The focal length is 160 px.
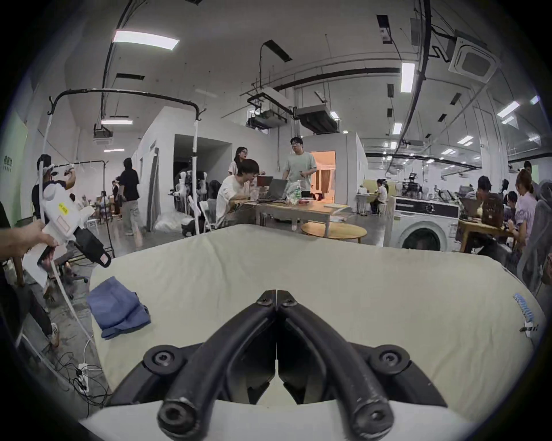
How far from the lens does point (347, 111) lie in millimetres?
5879

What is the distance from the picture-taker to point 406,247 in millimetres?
1001

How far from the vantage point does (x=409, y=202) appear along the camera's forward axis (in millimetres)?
937

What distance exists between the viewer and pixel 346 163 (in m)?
5.46

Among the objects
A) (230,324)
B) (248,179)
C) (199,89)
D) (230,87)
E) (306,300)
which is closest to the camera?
(230,324)

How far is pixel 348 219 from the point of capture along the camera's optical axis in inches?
181.08

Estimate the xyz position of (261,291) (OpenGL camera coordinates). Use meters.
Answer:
(-0.042, -0.211, -0.456)

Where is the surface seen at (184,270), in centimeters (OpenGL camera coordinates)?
(-34.5, -18.9, -53.7)

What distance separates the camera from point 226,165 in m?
4.93

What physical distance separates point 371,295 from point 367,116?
26.942 ft

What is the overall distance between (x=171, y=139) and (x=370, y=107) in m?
7.64

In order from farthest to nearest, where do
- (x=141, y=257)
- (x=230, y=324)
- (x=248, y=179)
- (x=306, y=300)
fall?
(x=248, y=179), (x=141, y=257), (x=306, y=300), (x=230, y=324)

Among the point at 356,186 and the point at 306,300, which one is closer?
the point at 306,300

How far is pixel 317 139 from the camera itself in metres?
5.87

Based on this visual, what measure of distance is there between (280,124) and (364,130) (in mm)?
3958

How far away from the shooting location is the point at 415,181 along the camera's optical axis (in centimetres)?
185.1

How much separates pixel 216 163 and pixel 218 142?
870mm

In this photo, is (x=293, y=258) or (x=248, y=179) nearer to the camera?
(x=293, y=258)

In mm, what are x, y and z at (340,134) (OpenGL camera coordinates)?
(2447, 3271, -5357)

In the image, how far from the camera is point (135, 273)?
458 mm

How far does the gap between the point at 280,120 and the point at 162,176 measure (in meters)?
4.37

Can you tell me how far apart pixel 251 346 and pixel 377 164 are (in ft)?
26.71
